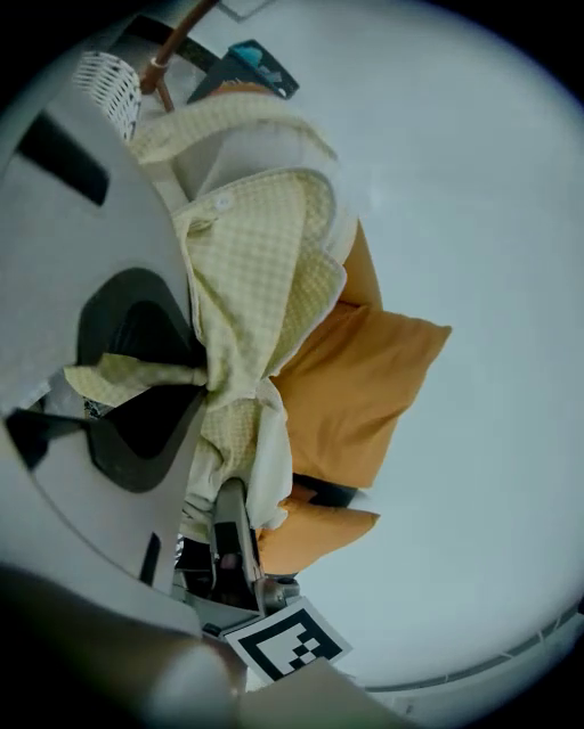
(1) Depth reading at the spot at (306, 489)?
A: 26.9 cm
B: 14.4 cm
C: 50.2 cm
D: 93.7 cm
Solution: C
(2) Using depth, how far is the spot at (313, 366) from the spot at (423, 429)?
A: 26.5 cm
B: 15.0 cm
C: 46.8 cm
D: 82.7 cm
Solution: C
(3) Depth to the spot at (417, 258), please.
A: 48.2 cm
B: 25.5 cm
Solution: A
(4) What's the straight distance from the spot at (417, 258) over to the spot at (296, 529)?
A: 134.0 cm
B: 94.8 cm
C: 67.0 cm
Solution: B
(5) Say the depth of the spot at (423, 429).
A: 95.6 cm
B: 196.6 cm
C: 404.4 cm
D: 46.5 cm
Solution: D
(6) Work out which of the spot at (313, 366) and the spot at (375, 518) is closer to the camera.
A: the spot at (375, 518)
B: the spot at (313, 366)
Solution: B
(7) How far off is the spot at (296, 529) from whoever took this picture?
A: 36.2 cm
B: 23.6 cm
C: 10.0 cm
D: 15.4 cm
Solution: A
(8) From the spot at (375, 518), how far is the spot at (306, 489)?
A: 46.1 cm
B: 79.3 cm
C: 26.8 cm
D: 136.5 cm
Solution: C
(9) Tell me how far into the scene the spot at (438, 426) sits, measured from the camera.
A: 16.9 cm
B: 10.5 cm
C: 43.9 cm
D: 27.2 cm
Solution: C
